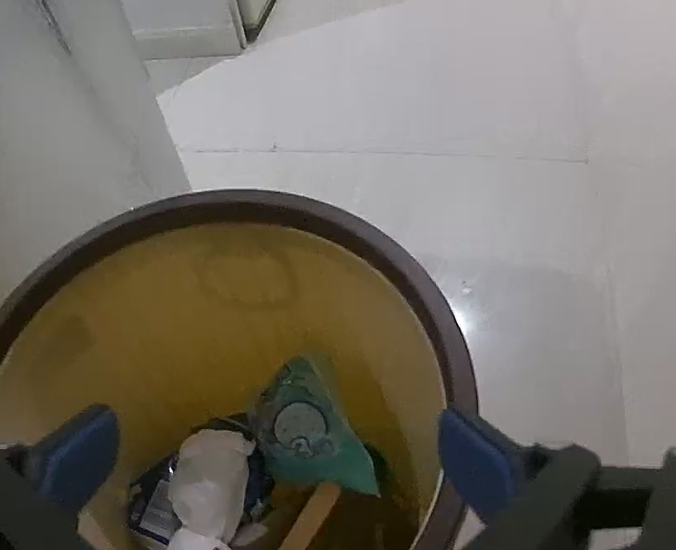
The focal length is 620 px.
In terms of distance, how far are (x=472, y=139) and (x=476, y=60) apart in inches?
9.49

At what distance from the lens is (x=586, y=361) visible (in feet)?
2.602

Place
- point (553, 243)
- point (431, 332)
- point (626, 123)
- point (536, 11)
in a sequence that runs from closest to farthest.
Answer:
1. point (431, 332)
2. point (553, 243)
3. point (626, 123)
4. point (536, 11)

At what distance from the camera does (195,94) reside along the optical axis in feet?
3.932

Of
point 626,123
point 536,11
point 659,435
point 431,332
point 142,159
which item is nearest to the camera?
point 431,332

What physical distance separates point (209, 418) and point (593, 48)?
3.742 feet

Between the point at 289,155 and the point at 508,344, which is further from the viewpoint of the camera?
the point at 289,155

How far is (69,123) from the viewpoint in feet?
1.468

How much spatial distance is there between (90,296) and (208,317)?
0.080m

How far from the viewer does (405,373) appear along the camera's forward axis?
334 millimetres

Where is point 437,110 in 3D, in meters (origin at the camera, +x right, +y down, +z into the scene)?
(0.186, -0.300, 1.098)

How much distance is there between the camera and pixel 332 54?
1.230 meters

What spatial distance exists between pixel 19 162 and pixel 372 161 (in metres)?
0.714

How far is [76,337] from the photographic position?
1.100 ft

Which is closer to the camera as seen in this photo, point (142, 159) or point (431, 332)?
point (431, 332)

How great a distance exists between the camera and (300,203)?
1.029ft

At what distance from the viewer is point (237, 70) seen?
1232 millimetres

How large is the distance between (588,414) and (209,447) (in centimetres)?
55.8

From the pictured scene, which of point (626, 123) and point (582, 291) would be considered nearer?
point (582, 291)

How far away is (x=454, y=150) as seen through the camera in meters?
1.037

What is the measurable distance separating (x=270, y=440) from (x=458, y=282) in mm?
563

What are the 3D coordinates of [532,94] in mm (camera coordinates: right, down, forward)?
(377, -342, 1106)

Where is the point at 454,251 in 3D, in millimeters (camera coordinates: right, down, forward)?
(176, -35, 917)
